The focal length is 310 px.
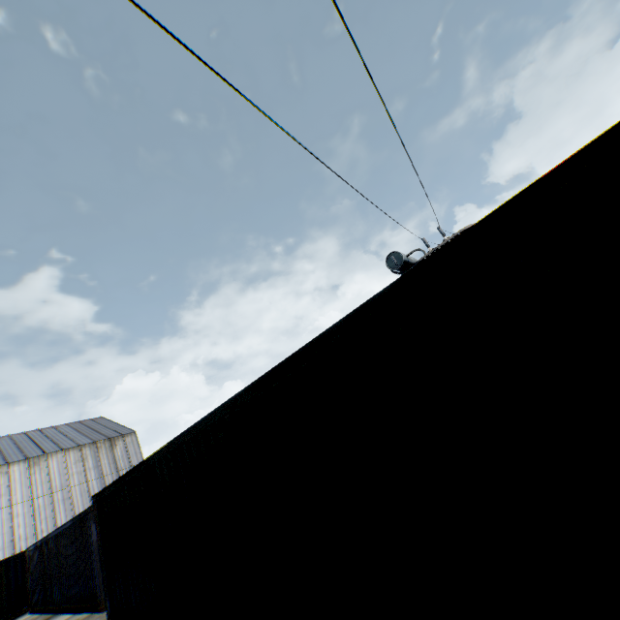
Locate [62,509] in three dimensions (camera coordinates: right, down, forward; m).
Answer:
(-23.92, 19.24, 29.95)

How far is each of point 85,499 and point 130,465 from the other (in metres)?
4.97

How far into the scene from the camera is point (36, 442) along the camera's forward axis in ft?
118

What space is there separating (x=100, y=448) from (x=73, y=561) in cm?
2874

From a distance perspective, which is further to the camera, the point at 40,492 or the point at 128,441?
the point at 128,441

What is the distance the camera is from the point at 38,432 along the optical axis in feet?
131

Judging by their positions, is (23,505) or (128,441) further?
(128,441)

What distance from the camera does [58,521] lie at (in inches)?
1148

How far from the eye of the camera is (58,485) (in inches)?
1221

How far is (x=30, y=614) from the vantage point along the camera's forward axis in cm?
1552

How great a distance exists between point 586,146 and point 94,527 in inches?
582

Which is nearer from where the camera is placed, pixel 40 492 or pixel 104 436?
pixel 40 492

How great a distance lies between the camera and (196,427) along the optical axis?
518 cm

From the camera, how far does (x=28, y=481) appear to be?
30.0 metres

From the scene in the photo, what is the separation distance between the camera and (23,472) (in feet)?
99.3

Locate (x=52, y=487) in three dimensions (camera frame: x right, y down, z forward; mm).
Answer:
(-25435, 17579, 30656)

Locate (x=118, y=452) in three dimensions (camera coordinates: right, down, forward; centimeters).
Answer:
(-2228, 1664, 3609)

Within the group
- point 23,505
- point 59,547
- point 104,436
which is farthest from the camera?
point 104,436

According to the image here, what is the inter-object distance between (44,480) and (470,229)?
43.2 meters

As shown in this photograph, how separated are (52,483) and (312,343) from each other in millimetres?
41051

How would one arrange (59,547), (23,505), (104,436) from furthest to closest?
(104,436), (23,505), (59,547)

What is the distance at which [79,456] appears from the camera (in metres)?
33.7

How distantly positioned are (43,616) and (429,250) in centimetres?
2281
